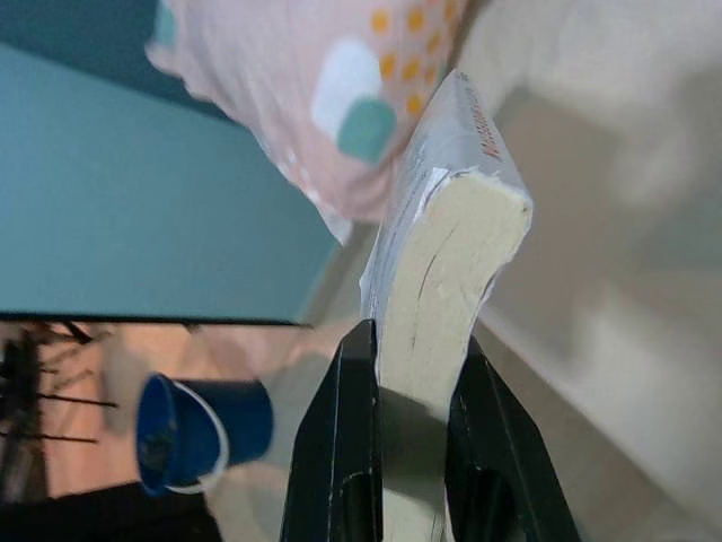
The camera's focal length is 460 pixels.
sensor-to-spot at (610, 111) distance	0.264 m.
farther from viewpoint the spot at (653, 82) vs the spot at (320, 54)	The spot at (320, 54).
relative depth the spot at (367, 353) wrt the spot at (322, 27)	-0.237 m.
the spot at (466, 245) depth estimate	0.068 m.
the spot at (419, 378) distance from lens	0.075 m.
